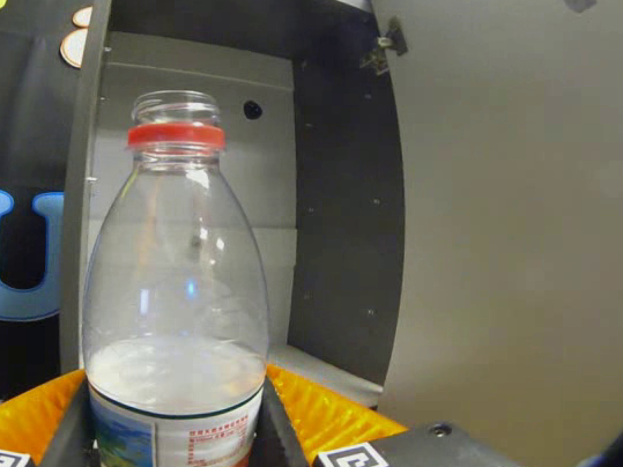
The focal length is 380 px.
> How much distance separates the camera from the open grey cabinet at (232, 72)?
632 millimeters
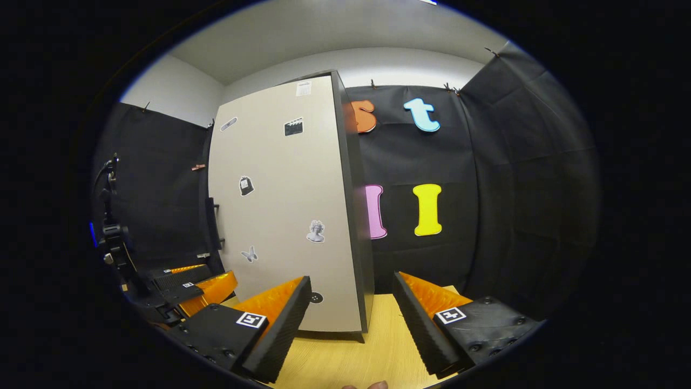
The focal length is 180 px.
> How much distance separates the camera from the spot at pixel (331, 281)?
300 millimeters
